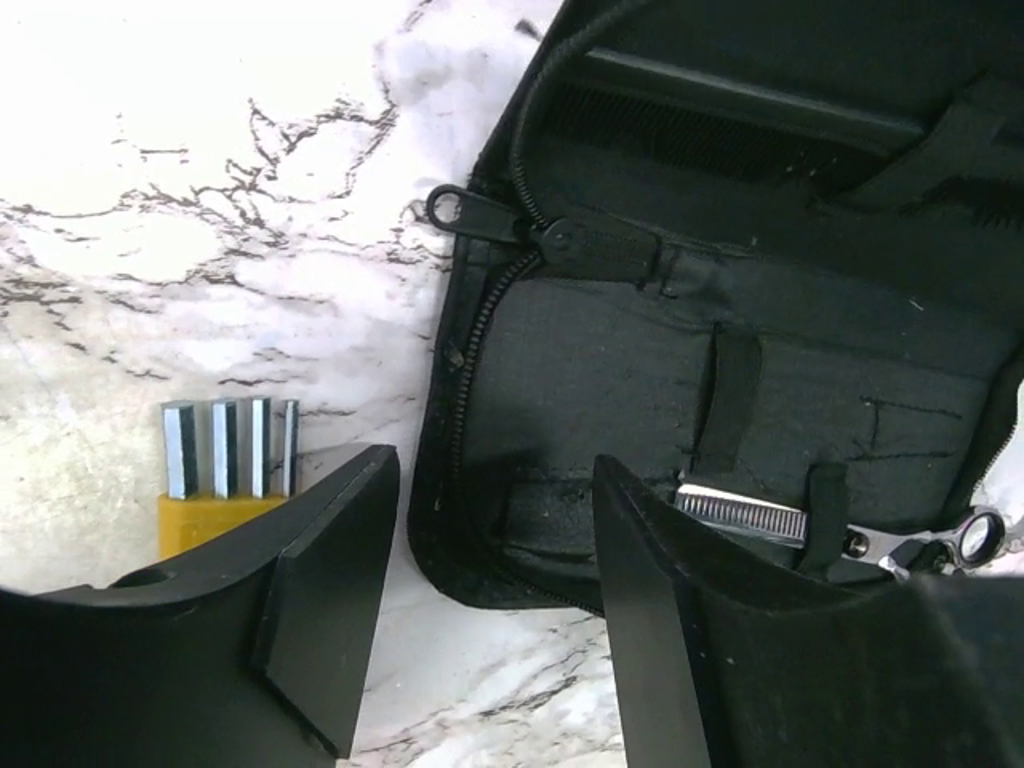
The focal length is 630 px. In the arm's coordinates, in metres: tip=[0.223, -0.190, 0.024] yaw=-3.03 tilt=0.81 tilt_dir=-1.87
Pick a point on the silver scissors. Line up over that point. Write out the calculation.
Silver scissors: at (896, 546)
Going straight down, the gripper lands at: (477, 462)
Error right in the picture ≈ 0.149 m
Error up in the picture ≈ -0.044 m
Picture right, in the arm's axes = (cos(yaw), sin(yaw)) = (cos(-3.03), sin(-3.03)) = (-0.994, -0.111)
Picture up, in the arm's axes = (-sin(yaw), cos(yaw)) = (0.111, -0.994)
Move = error right × picture right + error up × picture up = 0.149 × (-0.994, -0.111) + (-0.044) × (0.111, -0.994) = (-0.153, 0.027) m
New position = tip + move = (0.223, -0.190) + (-0.153, 0.027) = (0.070, -0.163) m
Length of the move = √((-0.153)² + 0.027²) = 0.155 m
Already lined up (within 0.02 m)? 0.155 ≥ 0.02, so no
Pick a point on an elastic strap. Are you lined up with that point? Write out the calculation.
Elastic strap: at (824, 504)
Going straight down, the gripper lands at: (477, 462)
Error right in the picture ≈ 0.114 m
Error up in the picture ≈ -0.025 m
Picture right, in the arm's axes = (cos(yaw), sin(yaw)) = (cos(-3.03), sin(-3.03)) = (-0.994, -0.111)
Picture up, in the arm's axes = (-sin(yaw), cos(yaw)) = (0.111, -0.994)
Move = error right × picture right + error up × picture up = 0.114 × (-0.994, -0.111) + (-0.025) × (0.111, -0.994) = (-0.116, 0.012) m
New position = tip + move = (0.223, -0.190) + (-0.116, 0.012) = (0.107, -0.178) m
Length of the move = √((-0.116)² + 0.012²) = 0.117 m
Lined up (within 0.02 m)? 0.117 ≥ 0.02, so no
